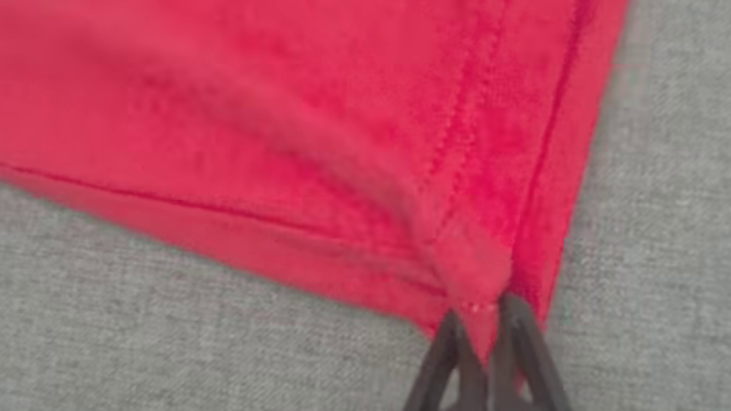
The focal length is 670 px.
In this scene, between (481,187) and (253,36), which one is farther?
(253,36)

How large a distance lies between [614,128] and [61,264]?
0.107 metres

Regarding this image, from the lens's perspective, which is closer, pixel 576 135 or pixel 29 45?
pixel 576 135

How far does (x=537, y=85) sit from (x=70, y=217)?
94 mm

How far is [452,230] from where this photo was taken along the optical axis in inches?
4.38

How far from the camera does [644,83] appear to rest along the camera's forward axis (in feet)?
0.371

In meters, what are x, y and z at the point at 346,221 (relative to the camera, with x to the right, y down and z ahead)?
(-0.003, 0.003, 0.122)

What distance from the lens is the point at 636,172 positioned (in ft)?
0.359

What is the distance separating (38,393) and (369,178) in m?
0.075

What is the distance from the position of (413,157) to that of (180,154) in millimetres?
47

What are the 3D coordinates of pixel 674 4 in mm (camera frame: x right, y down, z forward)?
(55, -36, 116)

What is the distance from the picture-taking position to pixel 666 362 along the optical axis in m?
0.099

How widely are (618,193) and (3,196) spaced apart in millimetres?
121

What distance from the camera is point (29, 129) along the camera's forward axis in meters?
0.151

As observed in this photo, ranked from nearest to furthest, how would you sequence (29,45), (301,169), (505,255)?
(505,255), (301,169), (29,45)

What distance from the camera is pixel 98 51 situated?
5.80 inches

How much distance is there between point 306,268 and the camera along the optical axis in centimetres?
12.3

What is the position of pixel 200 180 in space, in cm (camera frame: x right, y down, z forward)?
(-3.0, -0.4, 13.5)

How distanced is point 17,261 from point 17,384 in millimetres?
24

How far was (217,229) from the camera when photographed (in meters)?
0.131

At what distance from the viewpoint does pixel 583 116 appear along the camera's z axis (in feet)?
0.375

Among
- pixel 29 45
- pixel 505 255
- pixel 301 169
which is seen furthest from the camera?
pixel 29 45
